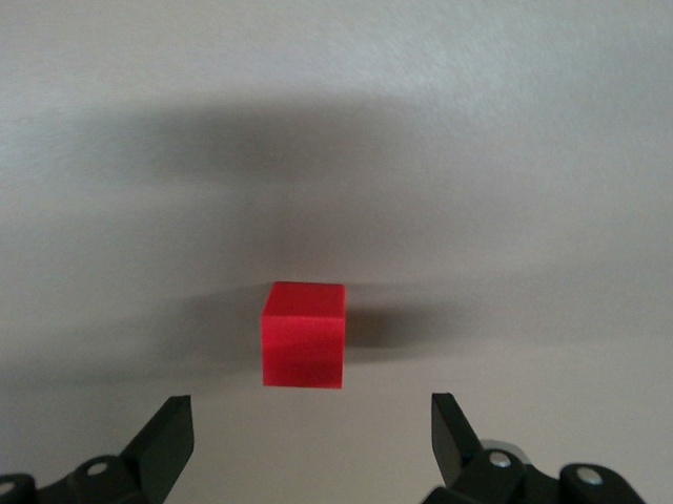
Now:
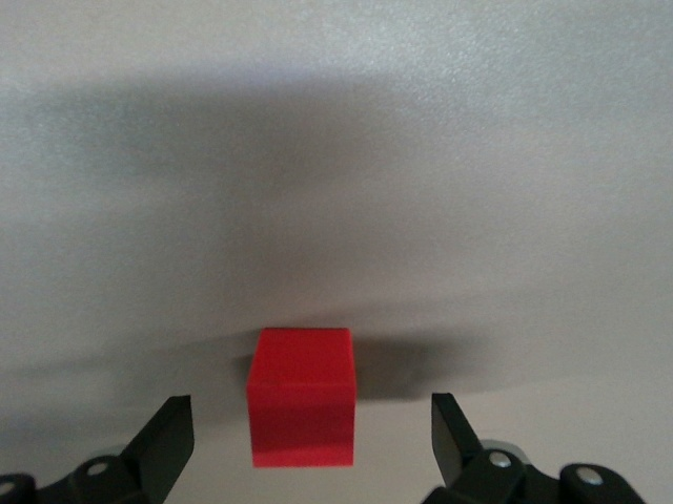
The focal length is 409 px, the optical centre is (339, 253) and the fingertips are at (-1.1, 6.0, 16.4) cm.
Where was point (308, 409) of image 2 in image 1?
[308, 338]
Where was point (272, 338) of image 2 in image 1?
[282, 288]
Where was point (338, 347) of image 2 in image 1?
[334, 295]
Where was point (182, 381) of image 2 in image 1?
[205, 326]
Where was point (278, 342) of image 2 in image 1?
[286, 291]
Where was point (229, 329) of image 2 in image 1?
[246, 282]
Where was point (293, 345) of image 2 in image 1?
[299, 294]
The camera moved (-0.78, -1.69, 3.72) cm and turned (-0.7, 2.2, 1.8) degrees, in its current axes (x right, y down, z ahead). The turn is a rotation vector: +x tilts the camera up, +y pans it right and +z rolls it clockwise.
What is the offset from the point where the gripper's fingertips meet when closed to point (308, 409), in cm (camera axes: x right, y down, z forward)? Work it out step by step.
Match in image 1: (308, 338)
Lens distortion: small
Without the rotation = (308, 338) rotated by (0.7, -2.2, -1.8) degrees = (295, 334)
Shift in y = 334 - 409 = -75 px
Pixels from centre = 334 - 253 = 81 px
Depth = (focal length * move down - pixels from centre * move ahead) / shift = (409 * (-1.69) - 81 * 3.72) / (-75) = (-691.21 - 301.32) / (-75) = -992.53 / (-75) = 13.2 cm
Right of the camera = (x - centre x) * depth / focal length = (308 - 339) * 13.2 / 409 = -1.0 cm
Down from the camera = (y - centre y) * depth / focal length = (409 - 253) * 13.2 / 409 = 5.0 cm
Offset = (right, down, depth) - fingertips = (-1.0, 5.0, 13.2) - (-1.1, 6.0, 16.4) = (0.1, -1.0, -3.2) cm
Between the fingers? maybe
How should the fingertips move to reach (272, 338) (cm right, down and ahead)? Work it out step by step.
Match in image 1: (282, 288)
Lens distortion: small
Without the rotation = (282, 288) rotated by (0.7, -2.2, -1.8) degrees = (267, 285)
Shift in y = 285 - 338 = -53 px
Pixels from centre = 285 - 253 = 32 px
Depth = (focal length * move down - pixels from centre * move ahead) / shift = (409 * (-1.69) - 32 * 3.72) / (-53) = (-691.21 - 119.04) / (-53) = -810.25 / (-53) = 15.3 cm
Right of the camera = (x - centre x) * depth / focal length = (272 - 339) * 15.3 / 409 = -2.5 cm
Down from the camera = (y - centre y) * depth / focal length = (338 - 253) * 15.3 / 409 = 3.2 cm
Offset = (right, down, depth) - fingertips = (-2.5, 3.2, 15.3) - (-1.1, 6.0, 16.4) = (-1.4, -2.8, -1.1) cm
Between the fingers? no
